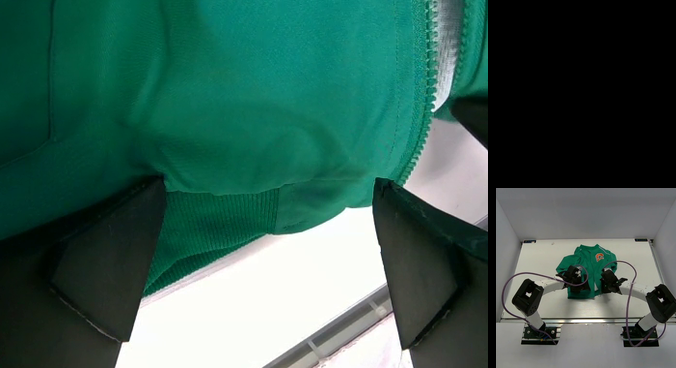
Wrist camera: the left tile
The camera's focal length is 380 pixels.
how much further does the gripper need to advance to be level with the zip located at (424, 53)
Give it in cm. 3.0 cm.
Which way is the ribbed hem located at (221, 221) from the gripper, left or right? Left.
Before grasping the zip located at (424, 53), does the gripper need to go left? No.
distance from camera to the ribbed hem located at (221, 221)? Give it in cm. 15.4 cm.
